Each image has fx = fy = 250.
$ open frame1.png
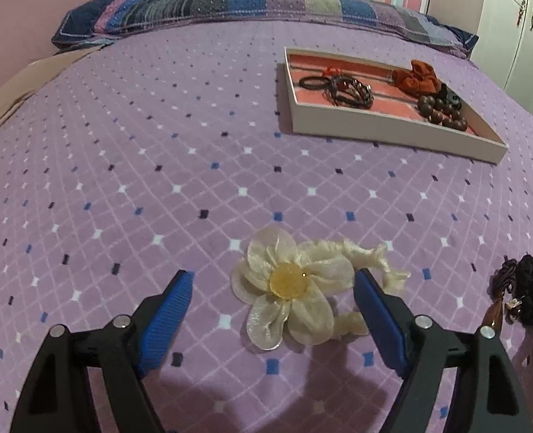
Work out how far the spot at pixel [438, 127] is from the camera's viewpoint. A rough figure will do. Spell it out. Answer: Two hundred twenty millimetres.
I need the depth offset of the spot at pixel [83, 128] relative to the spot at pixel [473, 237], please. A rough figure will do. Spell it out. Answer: Ninety-seven millimetres.
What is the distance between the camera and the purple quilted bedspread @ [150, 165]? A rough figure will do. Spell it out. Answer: Two hundred ten millimetres.
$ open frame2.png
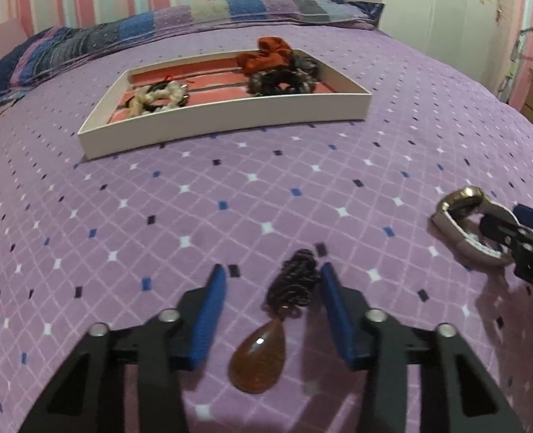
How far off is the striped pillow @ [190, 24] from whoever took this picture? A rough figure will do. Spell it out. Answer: Seven hundred sixty-nine millimetres.
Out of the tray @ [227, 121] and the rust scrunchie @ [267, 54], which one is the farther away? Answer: The rust scrunchie.
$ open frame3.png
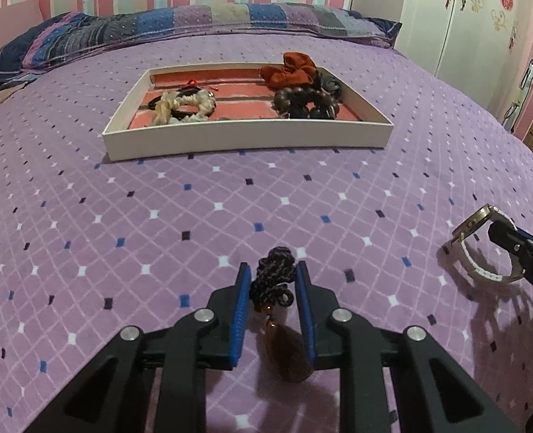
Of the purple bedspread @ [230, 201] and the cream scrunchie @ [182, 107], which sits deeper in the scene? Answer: The cream scrunchie.
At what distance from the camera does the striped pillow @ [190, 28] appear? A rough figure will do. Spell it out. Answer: Seven hundred seventy-four millimetres.
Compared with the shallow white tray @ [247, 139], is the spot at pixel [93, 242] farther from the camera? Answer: No.
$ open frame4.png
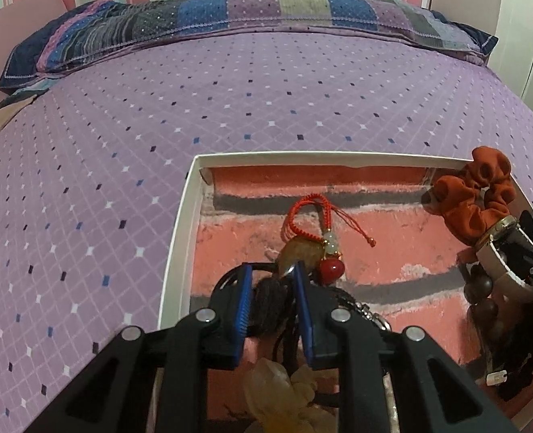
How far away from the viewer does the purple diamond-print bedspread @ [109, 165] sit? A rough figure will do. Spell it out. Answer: Two hundred thirty-four millimetres.
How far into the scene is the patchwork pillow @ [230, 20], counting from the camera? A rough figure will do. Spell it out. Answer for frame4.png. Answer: Five hundred seventy-five millimetres.
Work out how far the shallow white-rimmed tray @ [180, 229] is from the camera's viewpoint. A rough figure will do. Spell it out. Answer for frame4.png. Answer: One hundred forty-four millimetres.
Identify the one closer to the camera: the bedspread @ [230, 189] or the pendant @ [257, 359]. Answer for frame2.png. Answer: The pendant.
